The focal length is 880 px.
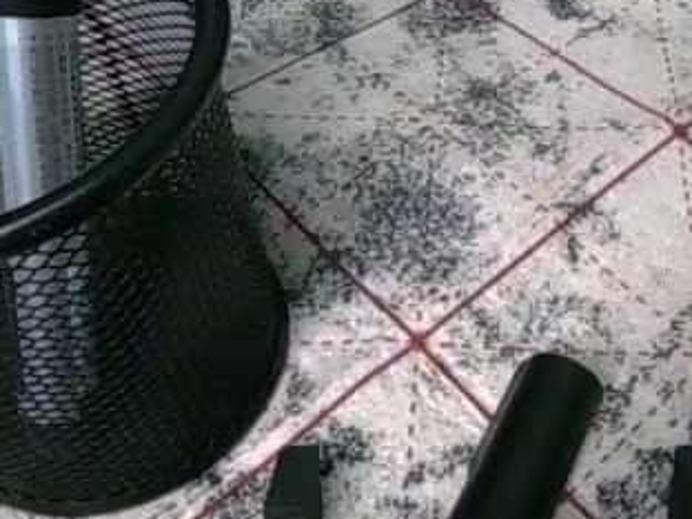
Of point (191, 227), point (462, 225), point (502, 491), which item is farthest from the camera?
point (462, 225)

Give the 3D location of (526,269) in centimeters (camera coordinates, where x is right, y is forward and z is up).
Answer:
(4.7, 22.1, -0.3)

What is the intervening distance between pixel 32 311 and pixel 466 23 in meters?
0.18

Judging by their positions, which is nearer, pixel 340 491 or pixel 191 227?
pixel 191 227

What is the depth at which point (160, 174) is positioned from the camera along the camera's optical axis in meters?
0.14

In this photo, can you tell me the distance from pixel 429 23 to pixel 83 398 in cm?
17.0

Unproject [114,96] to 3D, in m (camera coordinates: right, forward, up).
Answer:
(-0.053, 0.208, 0.038)

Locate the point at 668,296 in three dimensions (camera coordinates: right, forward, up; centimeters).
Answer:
(8.1, 21.3, -0.9)

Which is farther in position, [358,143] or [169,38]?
[358,143]

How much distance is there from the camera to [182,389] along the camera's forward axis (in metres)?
0.18

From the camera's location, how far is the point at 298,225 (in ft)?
0.78

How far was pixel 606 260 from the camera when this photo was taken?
220mm

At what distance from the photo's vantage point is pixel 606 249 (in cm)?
22.2

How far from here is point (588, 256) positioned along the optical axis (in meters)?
0.22

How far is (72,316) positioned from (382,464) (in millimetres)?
81

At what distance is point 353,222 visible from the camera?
23.5cm

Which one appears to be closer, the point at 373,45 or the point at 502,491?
the point at 502,491

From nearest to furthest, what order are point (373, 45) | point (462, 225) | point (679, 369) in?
point (679, 369) < point (462, 225) < point (373, 45)

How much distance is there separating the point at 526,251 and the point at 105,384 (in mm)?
110

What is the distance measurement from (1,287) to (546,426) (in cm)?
10.8

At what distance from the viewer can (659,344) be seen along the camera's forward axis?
0.21m

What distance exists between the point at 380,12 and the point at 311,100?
46mm

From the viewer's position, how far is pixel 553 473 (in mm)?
179
